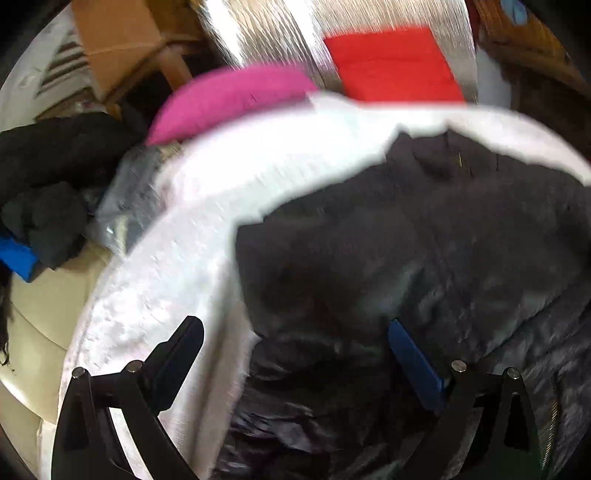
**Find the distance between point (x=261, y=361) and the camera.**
12.5 centimetres

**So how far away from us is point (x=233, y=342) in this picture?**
18.4 centimetres

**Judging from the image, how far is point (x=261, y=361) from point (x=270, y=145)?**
42.8 centimetres

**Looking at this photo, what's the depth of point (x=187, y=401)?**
15.2 centimetres

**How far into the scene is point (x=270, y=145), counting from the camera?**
43.6 centimetres

